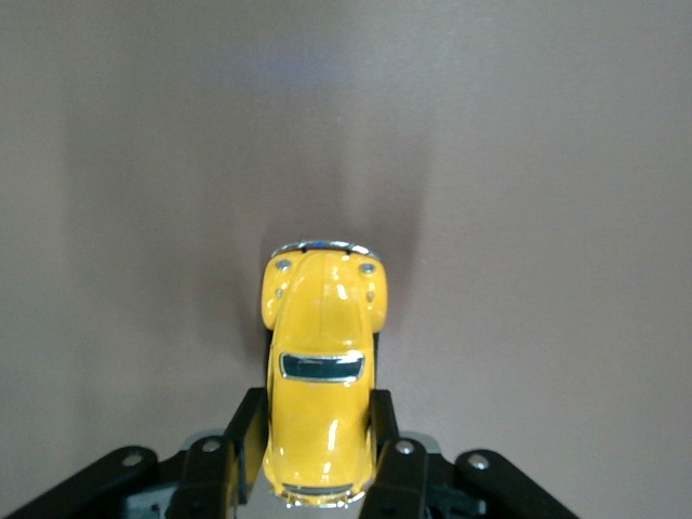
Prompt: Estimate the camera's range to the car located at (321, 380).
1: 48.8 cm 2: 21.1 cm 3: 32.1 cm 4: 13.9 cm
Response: 4

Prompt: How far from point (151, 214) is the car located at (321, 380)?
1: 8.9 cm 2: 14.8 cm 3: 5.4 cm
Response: 1

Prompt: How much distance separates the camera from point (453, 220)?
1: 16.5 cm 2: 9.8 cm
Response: 1

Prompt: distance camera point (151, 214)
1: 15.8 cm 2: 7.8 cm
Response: 1

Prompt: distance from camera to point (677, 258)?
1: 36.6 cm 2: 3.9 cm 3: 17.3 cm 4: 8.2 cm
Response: 3

